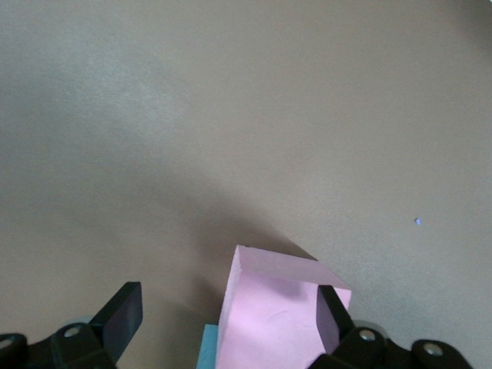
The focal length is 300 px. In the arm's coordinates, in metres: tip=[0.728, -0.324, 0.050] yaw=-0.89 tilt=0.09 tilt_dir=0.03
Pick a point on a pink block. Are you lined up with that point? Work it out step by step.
Pink block: at (267, 322)
Spot straight below the gripper: (229, 300)
Error right in the image ~ 0.020 m
Error up in the image ~ -0.010 m
Image right, in the arm's axes = (cos(yaw), sin(yaw)) = (cos(-0.89), sin(-0.89)) = (0.629, -0.777)
Image up, in the arm's axes = (-sin(yaw), cos(yaw)) = (0.777, 0.629)
Move = error right * image right + error up * image up = 0.020 * (0.629, -0.777) + (-0.010) * (0.777, 0.629) = (0.005, -0.022) m
Goal = tip + move = (0.728, -0.324) + (0.005, -0.022) = (0.733, -0.346) m
Length of the move = sqrt(0.005**2 + (-0.022)**2) = 0.023 m
Lined up (within 0.02 m)? 0.023 >= 0.02, so no
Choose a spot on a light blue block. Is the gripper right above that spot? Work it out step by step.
Light blue block: at (211, 332)
Spot straight below the gripper: (229, 300)
Error right in the image ~ -0.014 m
Error up in the image ~ -0.040 m
Image right, in the arm's axes = (cos(yaw), sin(yaw)) = (cos(-0.89), sin(-0.89)) = (0.629, -0.777)
Image up, in the arm's axes = (-sin(yaw), cos(yaw)) = (0.777, 0.629)
Move = error right * image right + error up * image up = -0.014 * (0.629, -0.777) + (-0.040) * (0.777, 0.629) = (-0.040, -0.014) m
Goal = tip + move = (0.728, -0.324) + (-0.040, -0.014) = (0.688, -0.338) m
Length of the move = sqrt((-0.040)**2 + (-0.014)**2) = 0.042 m
Lined up (within 0.02 m)? 0.042 >= 0.02, so no
